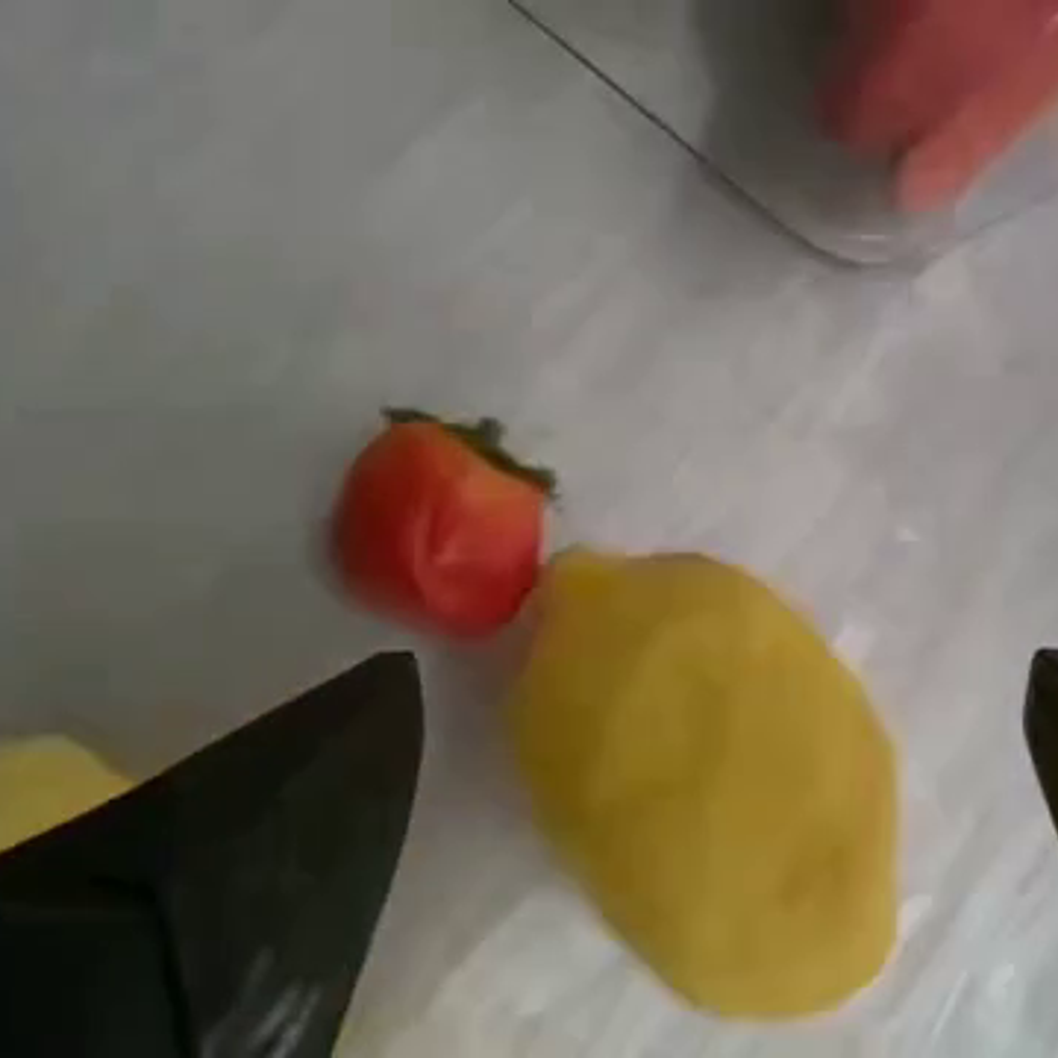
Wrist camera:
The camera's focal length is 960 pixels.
distance from camera to the small red strawberry?

5 in

How much is the width of the small red strawberry?

1 in

